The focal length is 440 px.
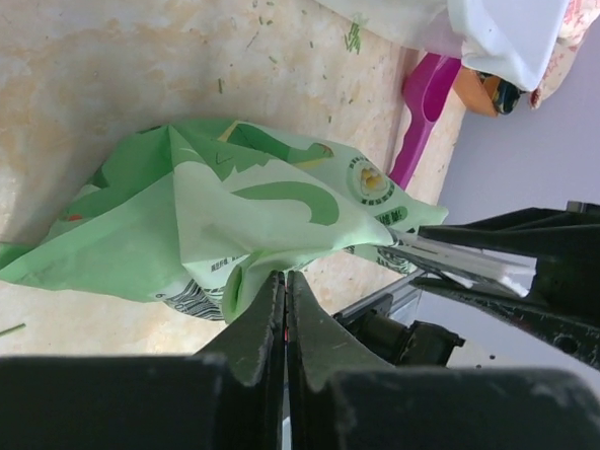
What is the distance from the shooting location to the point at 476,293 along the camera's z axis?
0.755ft

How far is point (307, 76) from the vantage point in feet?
1.196

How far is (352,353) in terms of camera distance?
79 millimetres

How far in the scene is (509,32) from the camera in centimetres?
42.2

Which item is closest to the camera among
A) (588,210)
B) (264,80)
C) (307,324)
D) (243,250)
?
(307,324)

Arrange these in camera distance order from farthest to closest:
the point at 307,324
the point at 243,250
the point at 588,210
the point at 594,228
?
the point at 588,210 → the point at 594,228 → the point at 243,250 → the point at 307,324

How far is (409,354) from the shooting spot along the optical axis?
1.987 ft

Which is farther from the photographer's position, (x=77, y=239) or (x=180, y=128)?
(x=180, y=128)

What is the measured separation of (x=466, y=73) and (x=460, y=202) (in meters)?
0.353

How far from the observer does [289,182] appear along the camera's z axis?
194 mm

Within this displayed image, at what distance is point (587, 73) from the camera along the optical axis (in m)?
0.757

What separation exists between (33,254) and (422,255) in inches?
7.38

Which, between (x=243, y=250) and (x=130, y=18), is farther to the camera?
(x=130, y=18)

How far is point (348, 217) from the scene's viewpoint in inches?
6.86

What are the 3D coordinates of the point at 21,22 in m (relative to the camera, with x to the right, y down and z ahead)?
(-0.119, -0.087, 0.182)

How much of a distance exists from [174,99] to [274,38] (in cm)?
9.9

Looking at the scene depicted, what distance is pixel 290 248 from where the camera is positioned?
156 millimetres

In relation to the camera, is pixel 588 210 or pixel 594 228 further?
pixel 588 210

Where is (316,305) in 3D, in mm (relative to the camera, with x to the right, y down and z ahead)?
(4, 20, 110)

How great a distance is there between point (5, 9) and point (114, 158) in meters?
0.080

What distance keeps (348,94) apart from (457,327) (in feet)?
2.172

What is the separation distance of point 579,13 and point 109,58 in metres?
0.595

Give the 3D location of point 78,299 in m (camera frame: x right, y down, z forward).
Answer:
(-0.130, 0.044, 0.251)
